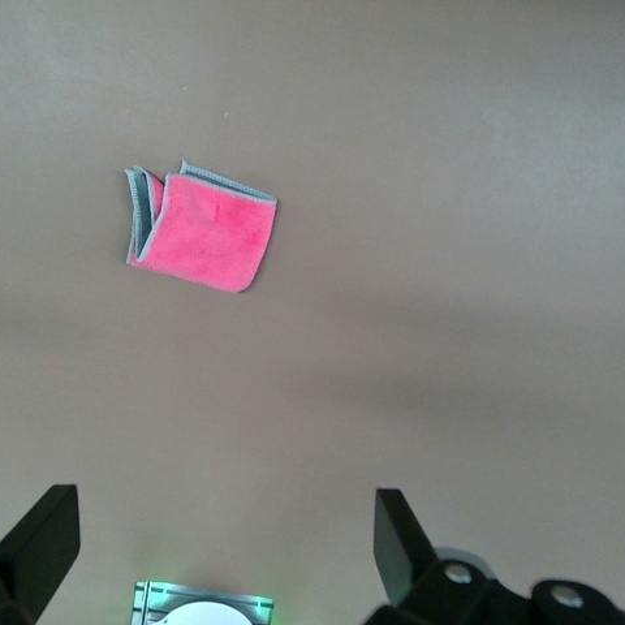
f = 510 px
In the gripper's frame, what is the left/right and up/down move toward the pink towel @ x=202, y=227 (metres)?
left 0.052 m, up 0.109 m

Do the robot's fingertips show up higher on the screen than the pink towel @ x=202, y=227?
no

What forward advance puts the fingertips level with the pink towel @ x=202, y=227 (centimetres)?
39.1 cm

